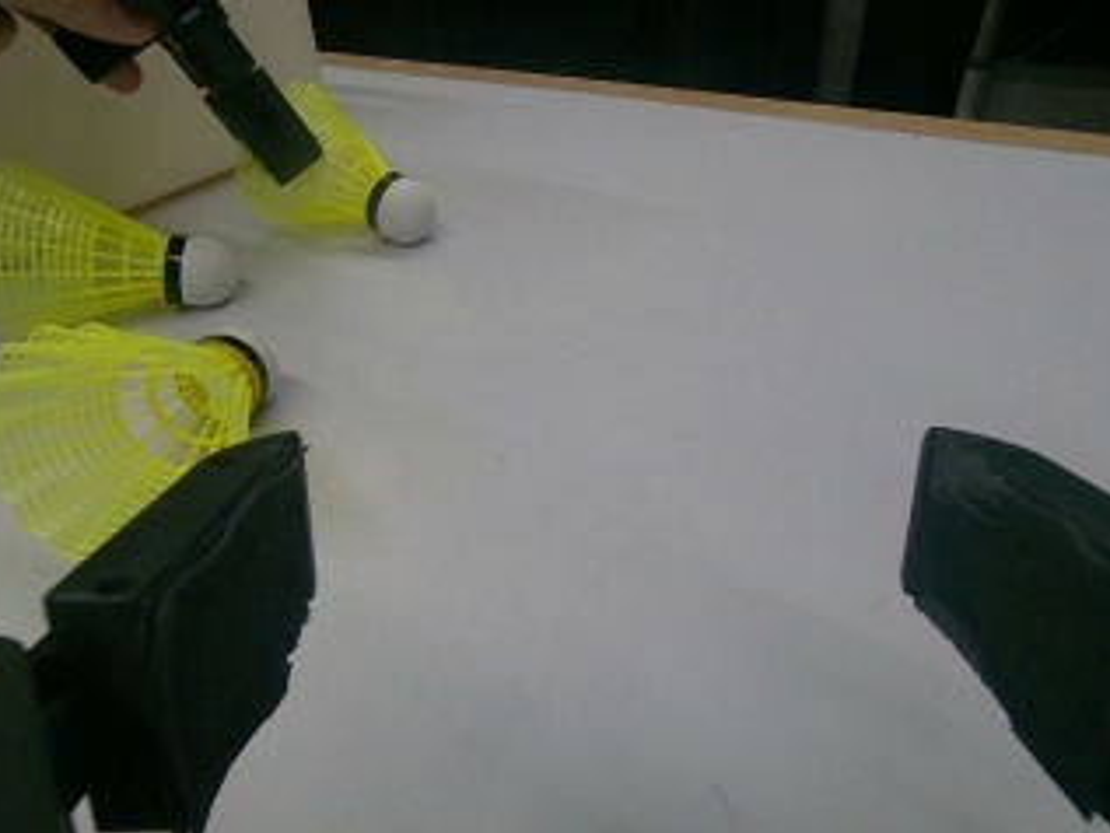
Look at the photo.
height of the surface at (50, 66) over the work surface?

2.9 in

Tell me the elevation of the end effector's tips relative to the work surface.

2.6 in

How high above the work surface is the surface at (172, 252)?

1.0 in

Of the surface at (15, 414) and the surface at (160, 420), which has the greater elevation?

The surface at (15, 414)

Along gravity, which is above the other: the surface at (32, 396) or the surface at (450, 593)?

The surface at (32, 396)

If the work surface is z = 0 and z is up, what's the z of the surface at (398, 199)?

0.8 in

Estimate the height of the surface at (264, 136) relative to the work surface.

2.1 in

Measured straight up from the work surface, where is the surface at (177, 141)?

1.1 in

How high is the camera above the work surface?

5.5 in

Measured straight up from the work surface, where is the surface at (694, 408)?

0.0 in

